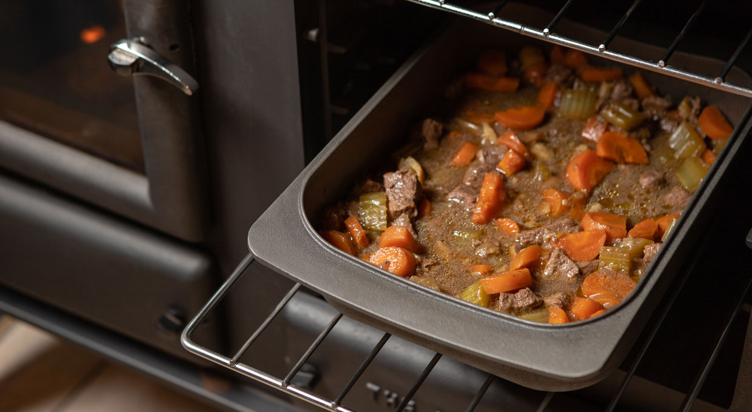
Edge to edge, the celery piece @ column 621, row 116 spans two centimetres.
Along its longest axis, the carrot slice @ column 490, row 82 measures five centimetres.
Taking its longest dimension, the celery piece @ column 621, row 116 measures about four centimetres.
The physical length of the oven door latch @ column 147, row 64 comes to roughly eight centimetres.
